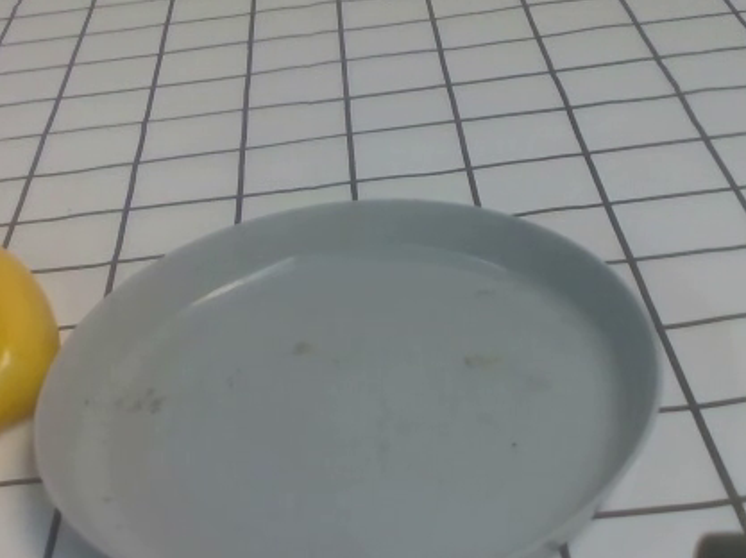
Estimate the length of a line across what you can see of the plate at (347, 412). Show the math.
Actual size ≈ 18.4 cm
Edges: (36, 452), (657, 374)
Apparent size = sqrt((657 - 36)^2 + (452 - 374)^2) = 626 px
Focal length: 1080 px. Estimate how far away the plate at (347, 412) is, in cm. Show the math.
Depth = focal length * actual size / apparent size = 1080 * 18.4 / 626 = 31.7 cm
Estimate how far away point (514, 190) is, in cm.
43.2
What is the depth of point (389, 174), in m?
0.452
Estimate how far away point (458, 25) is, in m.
0.553
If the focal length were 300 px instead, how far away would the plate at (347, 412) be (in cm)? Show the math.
Depth = focal length * actual size / apparent size = 300 * 18.4 / 626 = 8.8 cm
